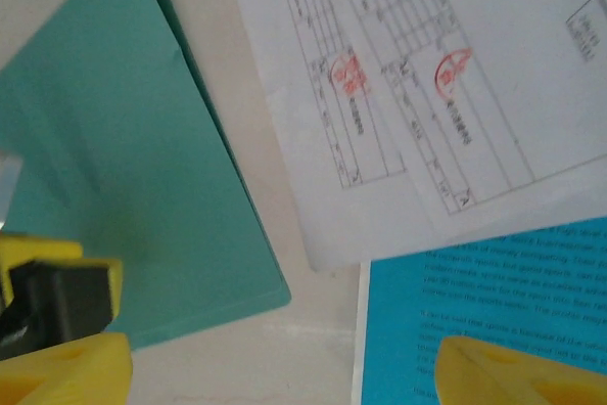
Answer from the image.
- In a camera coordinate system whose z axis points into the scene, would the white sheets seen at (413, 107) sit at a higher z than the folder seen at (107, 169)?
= no
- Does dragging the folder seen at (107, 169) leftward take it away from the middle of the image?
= yes
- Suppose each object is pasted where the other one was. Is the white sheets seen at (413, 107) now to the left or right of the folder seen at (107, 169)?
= left
